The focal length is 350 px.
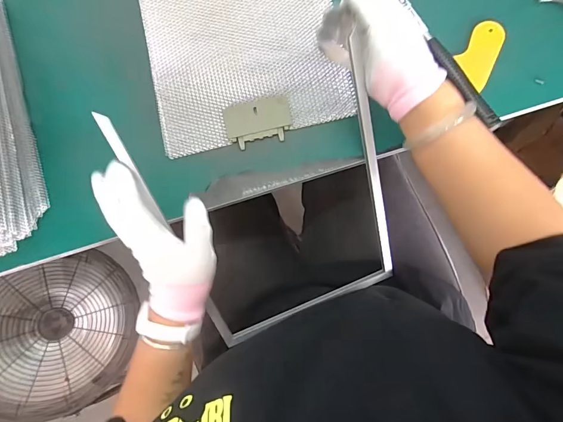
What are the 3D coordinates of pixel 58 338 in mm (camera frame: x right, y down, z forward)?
(-579, 332, 911)

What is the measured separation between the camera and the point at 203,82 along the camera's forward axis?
468 millimetres

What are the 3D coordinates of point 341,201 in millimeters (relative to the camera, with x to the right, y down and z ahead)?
(98, -16, 574)

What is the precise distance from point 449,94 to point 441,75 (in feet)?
0.067

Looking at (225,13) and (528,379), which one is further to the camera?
(225,13)

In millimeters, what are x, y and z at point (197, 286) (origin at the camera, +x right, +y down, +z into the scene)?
(-89, 80, 372)

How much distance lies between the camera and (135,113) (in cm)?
50.6

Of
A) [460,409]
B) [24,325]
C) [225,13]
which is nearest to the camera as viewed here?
[460,409]

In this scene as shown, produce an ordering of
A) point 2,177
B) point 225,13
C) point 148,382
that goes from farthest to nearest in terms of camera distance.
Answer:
point 225,13, point 2,177, point 148,382

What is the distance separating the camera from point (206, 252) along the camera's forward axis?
1.186ft

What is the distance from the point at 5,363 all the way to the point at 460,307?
1012 mm

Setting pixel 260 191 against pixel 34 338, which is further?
pixel 34 338

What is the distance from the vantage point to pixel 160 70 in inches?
18.33

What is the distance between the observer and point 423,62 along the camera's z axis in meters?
0.345

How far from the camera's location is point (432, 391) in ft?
0.802

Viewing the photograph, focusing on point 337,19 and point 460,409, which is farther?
point 337,19

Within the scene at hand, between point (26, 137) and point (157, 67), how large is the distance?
20.4cm

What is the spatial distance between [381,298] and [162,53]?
16.18 inches

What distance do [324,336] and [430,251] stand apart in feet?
1.020

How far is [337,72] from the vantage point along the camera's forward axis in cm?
44.8

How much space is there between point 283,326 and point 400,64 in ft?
0.902

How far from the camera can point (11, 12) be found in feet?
1.675

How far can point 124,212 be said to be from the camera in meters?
0.347
